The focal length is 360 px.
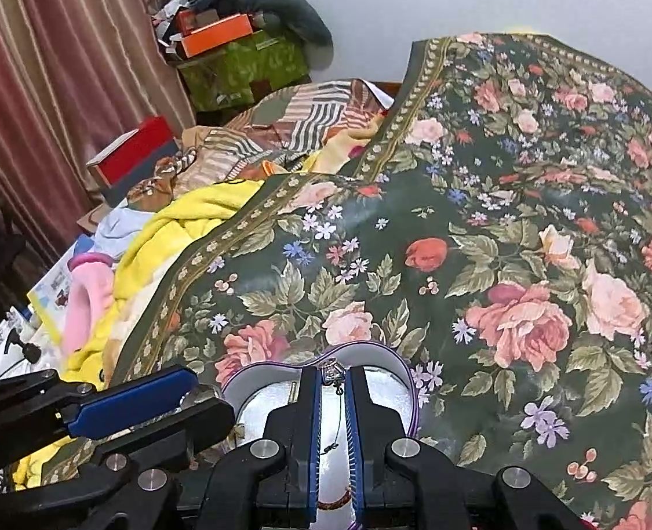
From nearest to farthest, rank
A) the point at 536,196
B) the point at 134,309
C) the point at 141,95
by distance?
the point at 536,196 < the point at 134,309 < the point at 141,95

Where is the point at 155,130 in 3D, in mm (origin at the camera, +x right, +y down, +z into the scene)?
(-544, -442, 1005)

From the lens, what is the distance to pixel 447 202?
262 mm

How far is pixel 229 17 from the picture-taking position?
115.1 cm

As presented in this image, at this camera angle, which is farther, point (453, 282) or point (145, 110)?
point (145, 110)

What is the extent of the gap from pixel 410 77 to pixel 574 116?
279 mm

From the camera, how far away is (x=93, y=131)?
133.7cm

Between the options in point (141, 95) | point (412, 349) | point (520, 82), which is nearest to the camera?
point (412, 349)

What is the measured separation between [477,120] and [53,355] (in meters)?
0.702

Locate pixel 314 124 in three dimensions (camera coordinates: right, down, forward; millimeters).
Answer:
(-29, -359, 866)

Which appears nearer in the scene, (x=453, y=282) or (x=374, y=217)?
(x=453, y=282)

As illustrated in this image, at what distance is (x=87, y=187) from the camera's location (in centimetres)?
138.3

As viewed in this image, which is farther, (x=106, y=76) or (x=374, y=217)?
(x=106, y=76)

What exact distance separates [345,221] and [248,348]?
0.406ft

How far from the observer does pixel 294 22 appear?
130.2cm

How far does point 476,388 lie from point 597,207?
23.6 cm

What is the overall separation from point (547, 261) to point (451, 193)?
0.336 feet

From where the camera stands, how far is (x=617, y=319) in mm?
167

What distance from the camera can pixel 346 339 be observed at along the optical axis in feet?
0.723

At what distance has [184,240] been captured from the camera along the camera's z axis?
414 millimetres

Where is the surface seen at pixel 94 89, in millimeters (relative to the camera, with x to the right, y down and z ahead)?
(-1063, -837, 1257)

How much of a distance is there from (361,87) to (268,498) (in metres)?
0.986

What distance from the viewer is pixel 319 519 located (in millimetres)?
124
